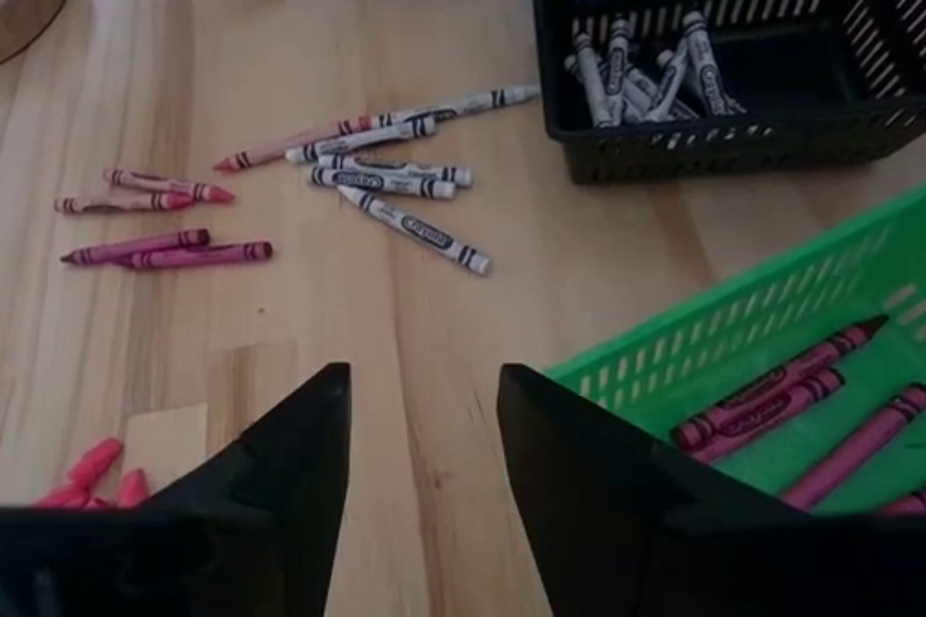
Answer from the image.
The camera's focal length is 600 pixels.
Report the horizontal and vertical correction that brings the gripper in line with the pink crayon @ (x=914, y=398). [cm]
Answer: right 17.6 and down 5.0
What's the planar correction from the current tool axis to the maroon crayon @ (x=696, y=430)? [cm]
Answer: right 10.7 and down 6.7
How far to the side of the end effector does the green tray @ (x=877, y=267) lie? [cm]
Answer: right 17.0
